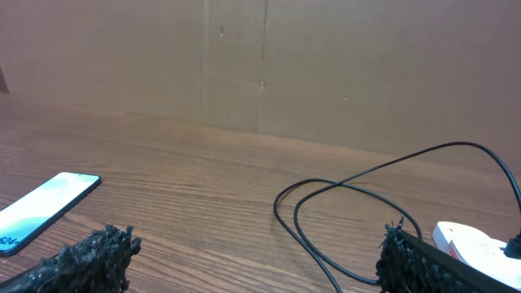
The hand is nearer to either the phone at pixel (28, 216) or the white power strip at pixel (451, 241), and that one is the white power strip.
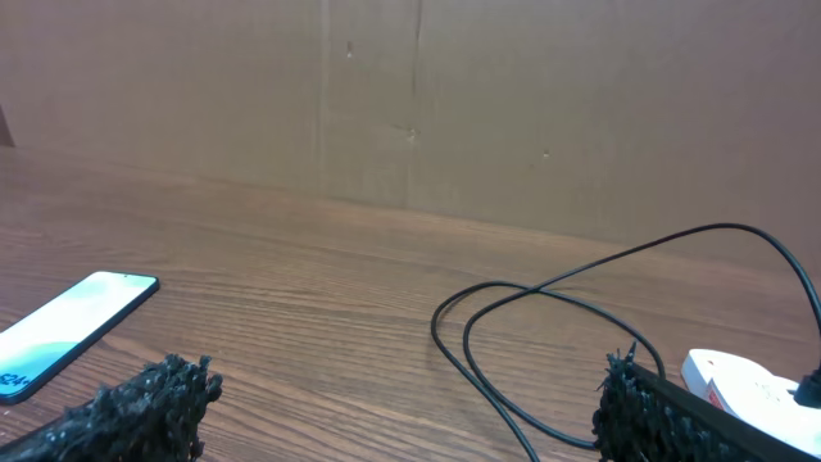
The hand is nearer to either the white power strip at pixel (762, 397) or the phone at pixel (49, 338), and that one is the white power strip.
